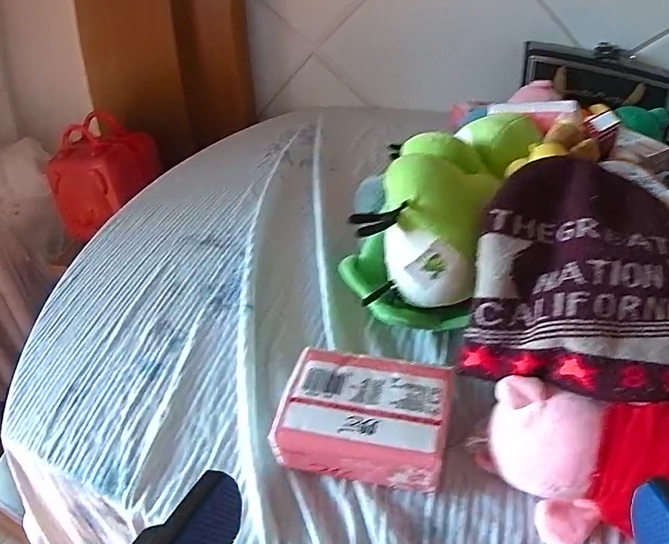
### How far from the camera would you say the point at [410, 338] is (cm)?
43.5

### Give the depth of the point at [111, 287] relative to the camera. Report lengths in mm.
580

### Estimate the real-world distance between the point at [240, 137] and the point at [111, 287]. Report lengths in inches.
18.5

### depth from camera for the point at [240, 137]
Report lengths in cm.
93.9

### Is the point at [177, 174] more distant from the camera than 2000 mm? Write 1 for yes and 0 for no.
0

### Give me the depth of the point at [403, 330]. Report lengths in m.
0.444

